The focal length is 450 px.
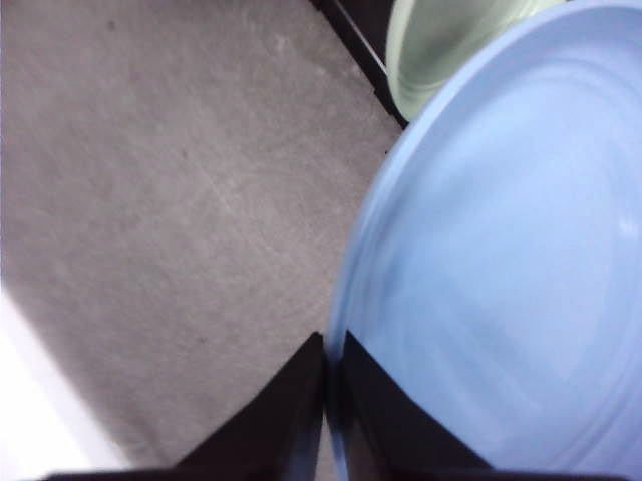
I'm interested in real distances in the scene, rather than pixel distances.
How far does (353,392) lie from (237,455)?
0.027 m

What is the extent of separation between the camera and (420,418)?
0.079 m

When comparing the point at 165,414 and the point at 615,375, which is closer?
the point at 615,375

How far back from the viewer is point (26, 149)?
0.304 m

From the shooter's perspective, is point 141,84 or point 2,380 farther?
point 141,84

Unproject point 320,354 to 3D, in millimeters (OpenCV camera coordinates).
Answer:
(-2, 27, 107)

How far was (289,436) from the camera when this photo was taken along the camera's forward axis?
7.5cm

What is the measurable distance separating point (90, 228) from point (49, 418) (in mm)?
121

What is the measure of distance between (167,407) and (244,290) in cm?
9.0

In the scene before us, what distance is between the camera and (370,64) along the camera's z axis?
368mm

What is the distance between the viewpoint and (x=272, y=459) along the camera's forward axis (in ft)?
0.226

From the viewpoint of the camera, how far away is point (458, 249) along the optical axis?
0.154 m

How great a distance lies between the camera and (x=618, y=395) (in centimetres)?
18.7

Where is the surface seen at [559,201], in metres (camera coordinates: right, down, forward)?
(0.084, -0.014, 0.165)

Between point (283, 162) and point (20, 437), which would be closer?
point (20, 437)

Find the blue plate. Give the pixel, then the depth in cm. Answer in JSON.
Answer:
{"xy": [492, 272], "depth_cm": 16.0}

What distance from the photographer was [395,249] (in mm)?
143
